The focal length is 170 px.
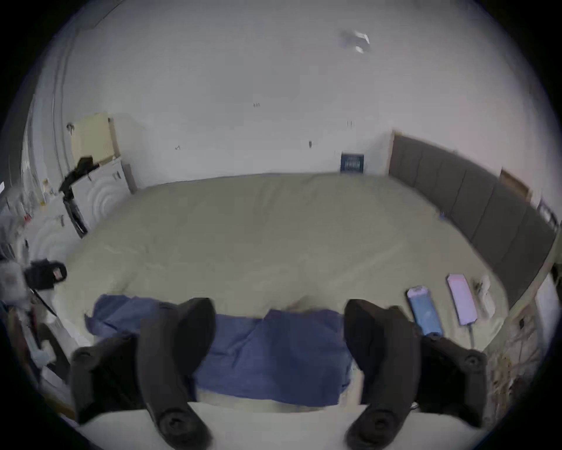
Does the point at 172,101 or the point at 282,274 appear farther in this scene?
the point at 172,101

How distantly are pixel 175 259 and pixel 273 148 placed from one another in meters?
0.911

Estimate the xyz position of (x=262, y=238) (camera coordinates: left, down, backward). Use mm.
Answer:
(57, 39, -507)

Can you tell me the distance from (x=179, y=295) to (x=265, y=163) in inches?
38.83

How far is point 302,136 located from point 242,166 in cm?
46.5

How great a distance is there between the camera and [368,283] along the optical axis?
13.82 inches

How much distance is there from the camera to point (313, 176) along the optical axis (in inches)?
38.80

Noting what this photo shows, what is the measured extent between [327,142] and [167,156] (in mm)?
1216

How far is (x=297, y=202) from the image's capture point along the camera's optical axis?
68.7cm

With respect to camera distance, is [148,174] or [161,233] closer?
[161,233]

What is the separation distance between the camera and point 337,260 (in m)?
0.418

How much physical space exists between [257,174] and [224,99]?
22.77 inches

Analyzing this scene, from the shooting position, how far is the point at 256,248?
1.534ft

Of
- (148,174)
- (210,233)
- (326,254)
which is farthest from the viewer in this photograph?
(148,174)

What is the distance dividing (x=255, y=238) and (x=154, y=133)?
1269 millimetres

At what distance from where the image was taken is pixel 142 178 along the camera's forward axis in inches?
44.71

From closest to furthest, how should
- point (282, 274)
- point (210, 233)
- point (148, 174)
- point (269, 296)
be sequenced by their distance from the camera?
point (269, 296) → point (282, 274) → point (210, 233) → point (148, 174)

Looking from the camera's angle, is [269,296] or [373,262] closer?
[269,296]

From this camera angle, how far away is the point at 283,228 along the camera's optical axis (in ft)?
1.786

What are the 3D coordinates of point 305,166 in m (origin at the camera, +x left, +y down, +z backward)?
(-0.169, -0.410, -1.112)

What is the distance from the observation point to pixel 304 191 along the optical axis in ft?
2.581

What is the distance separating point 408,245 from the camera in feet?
1.405

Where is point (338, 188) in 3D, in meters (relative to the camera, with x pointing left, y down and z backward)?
(-0.288, -0.186, -0.794)
